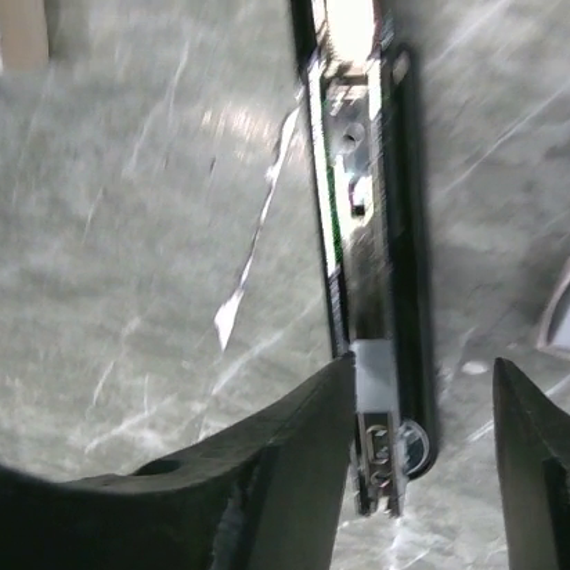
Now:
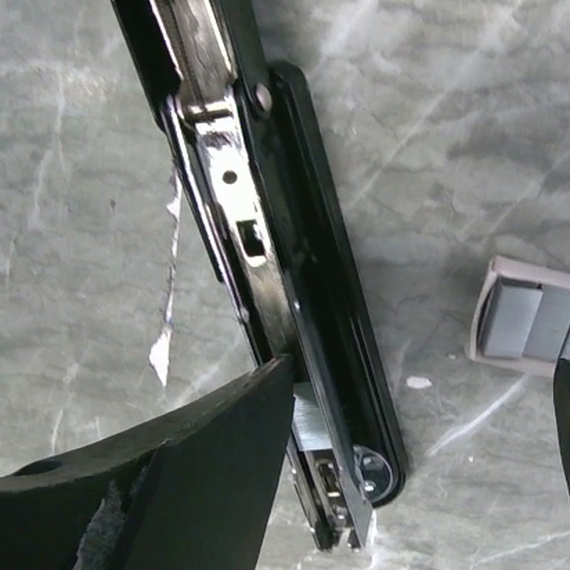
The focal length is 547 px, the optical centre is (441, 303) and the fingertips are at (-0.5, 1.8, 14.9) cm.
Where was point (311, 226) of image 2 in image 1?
[410, 206]
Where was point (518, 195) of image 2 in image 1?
out of view
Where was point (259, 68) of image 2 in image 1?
[394, 46]
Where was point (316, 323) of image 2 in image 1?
[394, 297]
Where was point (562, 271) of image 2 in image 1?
out of view
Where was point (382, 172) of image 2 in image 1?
[480, 163]
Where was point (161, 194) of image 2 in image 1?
[264, 158]
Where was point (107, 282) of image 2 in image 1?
[188, 239]
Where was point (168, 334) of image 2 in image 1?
[239, 296]
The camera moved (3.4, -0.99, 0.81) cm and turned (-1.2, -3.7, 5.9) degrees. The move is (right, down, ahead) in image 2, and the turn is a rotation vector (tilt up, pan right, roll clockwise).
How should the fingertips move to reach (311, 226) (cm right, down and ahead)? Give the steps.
In image 1: (410, 206)
Lens distortion: small
With the camera's turn undone = (410, 206) rotated by (1.2, 3.7, -5.9) degrees = (435, 196)
Shift in x = 435 - 311 = 124 px
Pixels from centre = 435 - 441 = -6 px
Depth = (focal length * move right - pixels from centre * move ahead) / shift = (547 * 3.4 - (-6) * 0.81) / 124 = (1859.8 - (-4.86)) / 124 = 1864.66 / 124 = 15.0 cm
Right of the camera = (x - centre x) * depth / focal length = (311 - 441) * 15.0 / 547 = -3.6 cm
Down from the camera = (y - centre y) * depth / focal length = (226 - 303) * 15.0 / 547 = -2.1 cm
Offset = (right, down, depth) - fingertips = (-3.6, -2.1, 15.0) - (-0.5, 1.8, 14.9) = (-3.1, -3.9, 0.1) cm
Would closing now pinch that exact spot? no
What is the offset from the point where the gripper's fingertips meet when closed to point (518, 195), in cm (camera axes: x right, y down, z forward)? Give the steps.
In image 1: out of view, so can't triangulate
Depth: about 15.3 cm
Right of the camera = (x - centre x) * depth / focal length = (518 - 441) * 15.3 / 547 = 2.2 cm
Down from the camera = (y - centre y) * depth / focal length = (195 - 303) * 15.3 / 547 = -3.0 cm
Offset = (right, down, depth) - fingertips = (2.2, -3.0, 15.3) - (-0.5, 1.8, 14.9) = (2.7, -4.8, 0.4) cm
Would closing now pinch that exact spot? no
